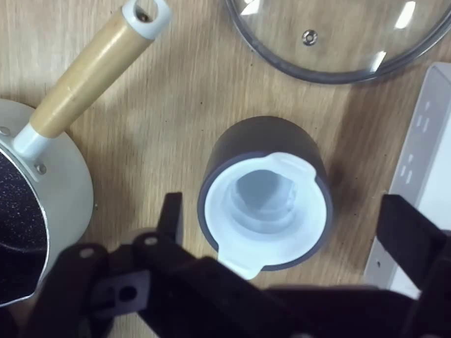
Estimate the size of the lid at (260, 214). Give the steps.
Actual span ≈ 8.2 cm
Edge pixels: (209, 232), (322, 193)
Span in the image = sqrt((322 - 209)^2 + (232 - 193)^2) = 120 px
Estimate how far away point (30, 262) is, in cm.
35.5
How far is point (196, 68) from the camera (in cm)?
29.9
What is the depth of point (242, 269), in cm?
25.3
